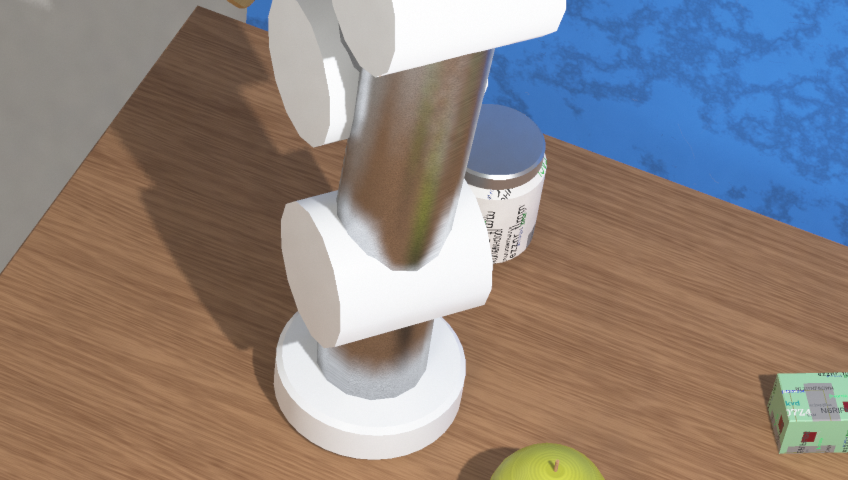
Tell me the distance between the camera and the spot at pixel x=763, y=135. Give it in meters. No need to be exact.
2.2 m
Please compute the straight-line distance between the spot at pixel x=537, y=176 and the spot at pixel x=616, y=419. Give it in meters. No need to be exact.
0.2 m
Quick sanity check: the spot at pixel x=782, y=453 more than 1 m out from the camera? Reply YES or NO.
YES
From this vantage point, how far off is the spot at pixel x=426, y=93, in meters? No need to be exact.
1.6 m
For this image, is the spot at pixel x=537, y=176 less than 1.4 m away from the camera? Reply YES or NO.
NO
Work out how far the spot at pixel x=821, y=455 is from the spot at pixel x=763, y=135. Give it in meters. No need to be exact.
0.4 m
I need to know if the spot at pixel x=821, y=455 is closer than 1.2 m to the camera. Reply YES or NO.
NO
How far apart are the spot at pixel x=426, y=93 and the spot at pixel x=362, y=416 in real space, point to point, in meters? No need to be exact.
0.3 m
